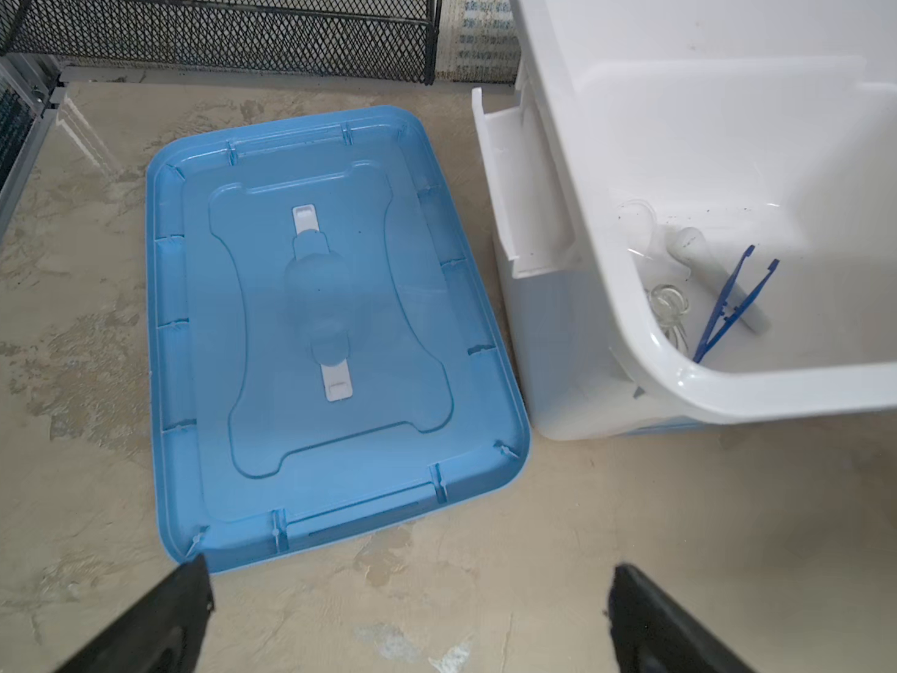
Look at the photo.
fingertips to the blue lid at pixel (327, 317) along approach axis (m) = 0.233
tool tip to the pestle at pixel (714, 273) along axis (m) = 0.276
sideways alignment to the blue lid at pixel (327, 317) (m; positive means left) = 0.058
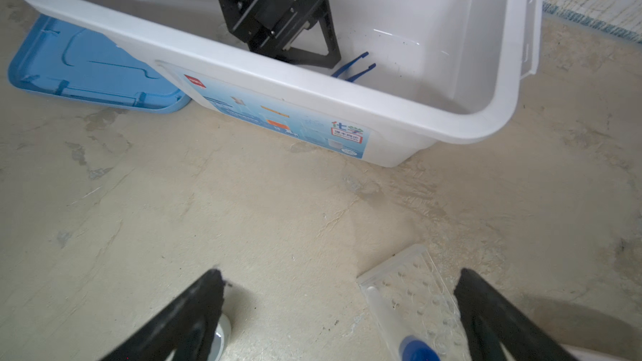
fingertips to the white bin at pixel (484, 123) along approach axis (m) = 0.060
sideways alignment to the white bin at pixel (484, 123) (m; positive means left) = -0.079
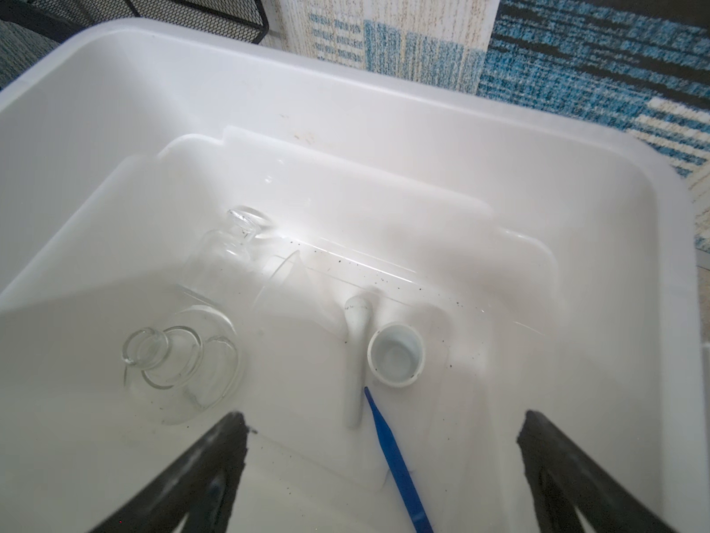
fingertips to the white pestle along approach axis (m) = 0.131
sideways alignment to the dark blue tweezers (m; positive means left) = -0.011
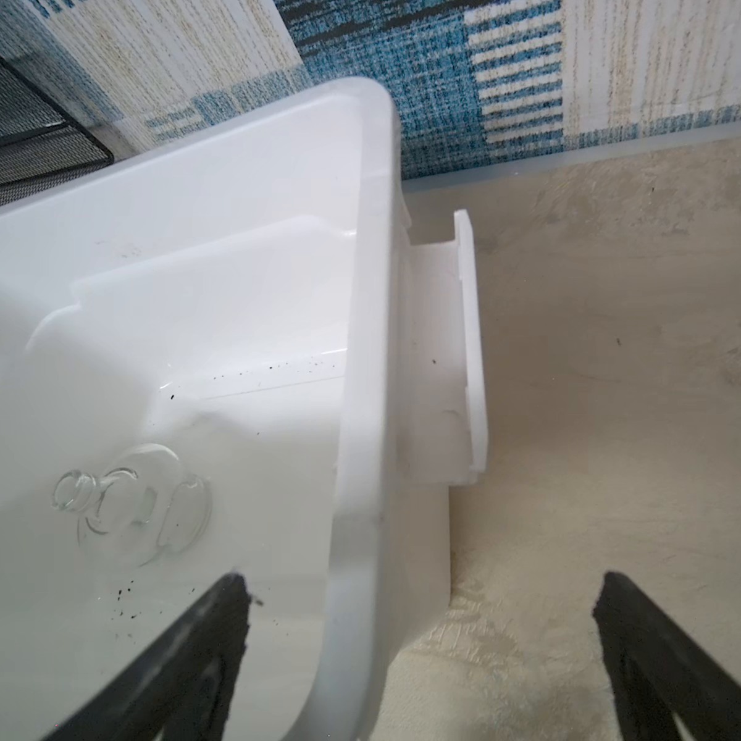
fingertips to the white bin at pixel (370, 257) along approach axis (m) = 0.078
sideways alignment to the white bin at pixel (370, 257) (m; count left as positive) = 0.016
